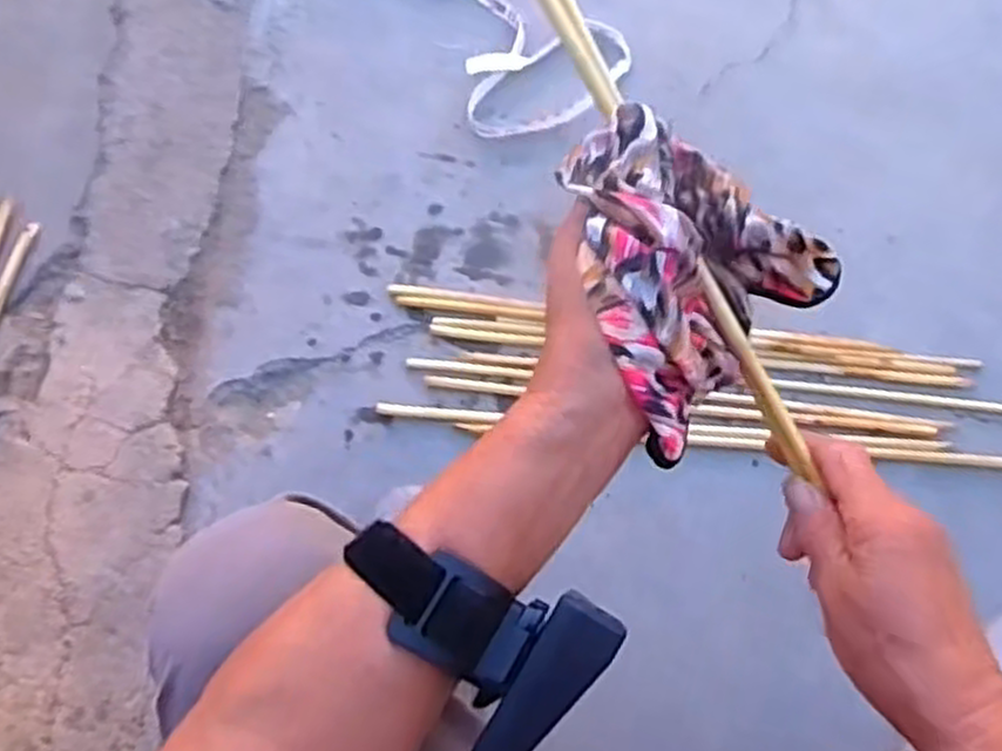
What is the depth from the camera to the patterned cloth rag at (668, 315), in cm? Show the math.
Edge pixels: (618, 107), (827, 299)
True span across the line of sight: about 11.7 cm
Span in pixels = sqrt((827 - 618)^2 + (299 - 107)^2) = 284 px
Focal length: about 890 px
Depth = focal length * true span / span in pixels = 890 * 11.7 / 284 = 36.7 cm
